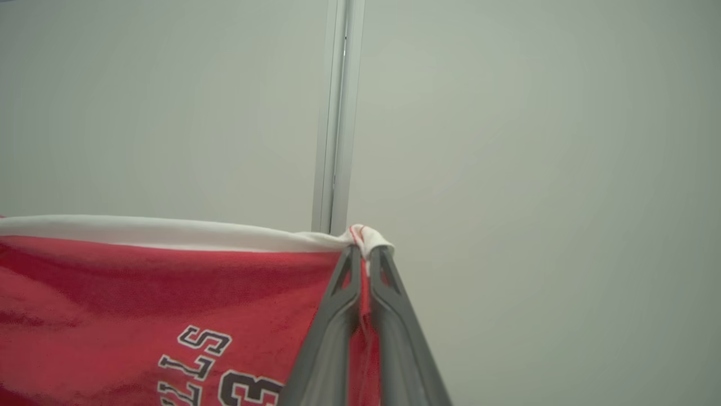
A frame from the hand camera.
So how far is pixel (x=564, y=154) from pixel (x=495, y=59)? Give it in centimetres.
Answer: 20.1
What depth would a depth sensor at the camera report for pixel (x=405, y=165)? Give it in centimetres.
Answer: 51.9
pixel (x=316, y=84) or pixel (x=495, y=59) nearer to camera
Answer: pixel (x=495, y=59)
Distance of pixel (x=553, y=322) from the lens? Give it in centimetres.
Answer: 48.5
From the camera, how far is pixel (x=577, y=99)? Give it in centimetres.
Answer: 45.4
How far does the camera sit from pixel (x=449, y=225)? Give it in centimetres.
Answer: 51.0
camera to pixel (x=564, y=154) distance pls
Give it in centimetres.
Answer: 46.7
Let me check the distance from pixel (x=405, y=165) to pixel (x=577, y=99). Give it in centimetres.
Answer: 30.5
